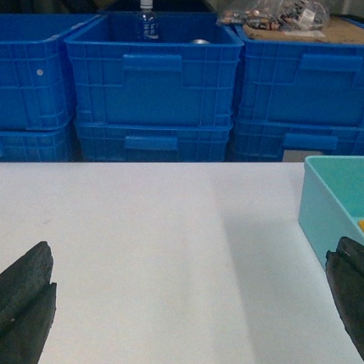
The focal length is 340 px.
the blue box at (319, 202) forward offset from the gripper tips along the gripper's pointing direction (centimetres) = 26
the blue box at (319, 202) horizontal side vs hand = right
